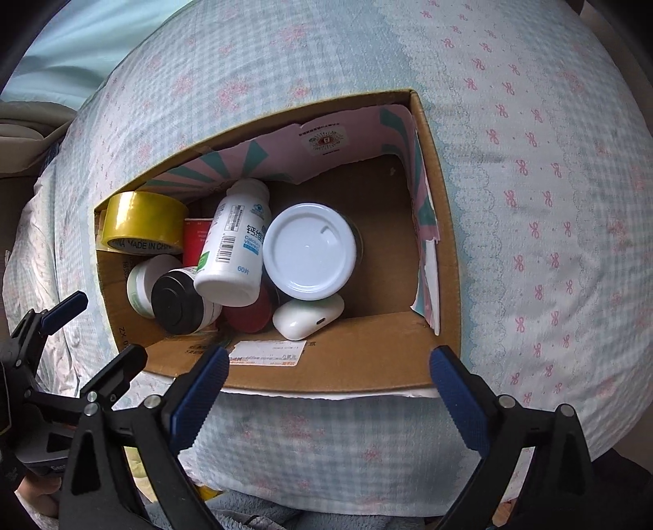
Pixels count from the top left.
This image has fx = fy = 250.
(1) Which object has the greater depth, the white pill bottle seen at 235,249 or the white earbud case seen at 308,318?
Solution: the white earbud case
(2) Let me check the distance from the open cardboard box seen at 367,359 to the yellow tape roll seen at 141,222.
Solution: about 212 mm
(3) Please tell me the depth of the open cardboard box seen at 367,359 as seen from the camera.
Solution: about 158 mm
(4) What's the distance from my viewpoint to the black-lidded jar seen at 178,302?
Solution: about 168 mm
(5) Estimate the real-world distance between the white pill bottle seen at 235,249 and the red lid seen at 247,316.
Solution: about 69 mm
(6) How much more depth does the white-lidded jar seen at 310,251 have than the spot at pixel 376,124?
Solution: about 38 mm
